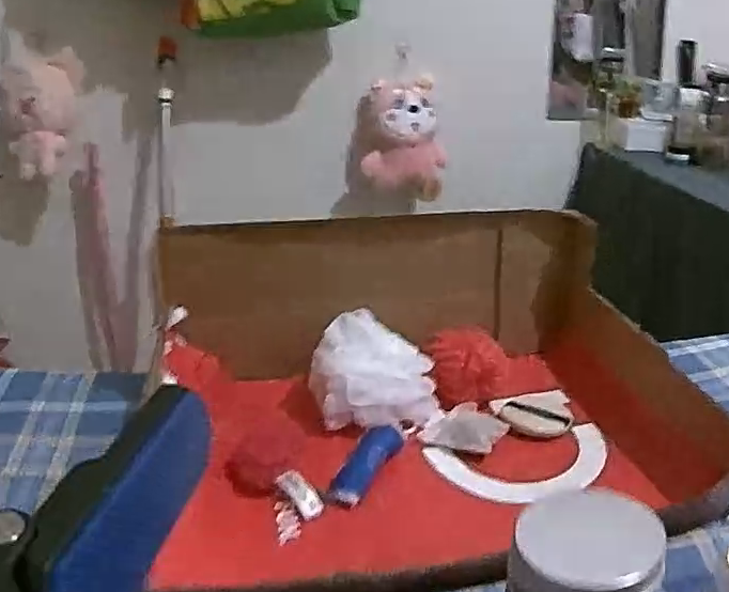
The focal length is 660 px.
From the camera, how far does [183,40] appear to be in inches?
47.97

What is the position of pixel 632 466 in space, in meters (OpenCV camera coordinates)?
(0.188, 0.129, 0.436)

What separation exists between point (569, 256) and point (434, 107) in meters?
0.864

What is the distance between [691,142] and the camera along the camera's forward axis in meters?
1.252

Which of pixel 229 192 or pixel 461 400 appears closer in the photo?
pixel 461 400

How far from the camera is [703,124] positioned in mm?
1227

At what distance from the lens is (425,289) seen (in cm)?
55.3

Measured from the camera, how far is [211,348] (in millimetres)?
540

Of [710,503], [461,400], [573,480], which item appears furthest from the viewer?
[461,400]

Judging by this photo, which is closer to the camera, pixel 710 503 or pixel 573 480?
pixel 710 503

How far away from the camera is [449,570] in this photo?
0.320 meters

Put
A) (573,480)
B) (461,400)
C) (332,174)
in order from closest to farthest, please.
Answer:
(573,480) < (461,400) < (332,174)

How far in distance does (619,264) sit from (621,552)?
3.818 ft

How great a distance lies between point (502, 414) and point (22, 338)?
1.316 metres

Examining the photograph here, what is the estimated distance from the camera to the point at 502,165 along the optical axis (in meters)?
1.411

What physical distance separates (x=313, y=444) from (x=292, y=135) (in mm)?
963

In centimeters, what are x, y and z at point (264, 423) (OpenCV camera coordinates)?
(-7.1, 9.0, 45.0)

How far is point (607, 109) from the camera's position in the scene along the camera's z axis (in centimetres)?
134.8

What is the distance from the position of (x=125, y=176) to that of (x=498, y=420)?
109.2 centimetres

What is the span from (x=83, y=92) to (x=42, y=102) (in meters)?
0.117

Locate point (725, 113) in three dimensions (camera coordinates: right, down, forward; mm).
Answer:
(751, -371, 1184)

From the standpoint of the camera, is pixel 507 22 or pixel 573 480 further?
pixel 507 22

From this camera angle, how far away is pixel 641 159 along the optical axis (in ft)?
4.098
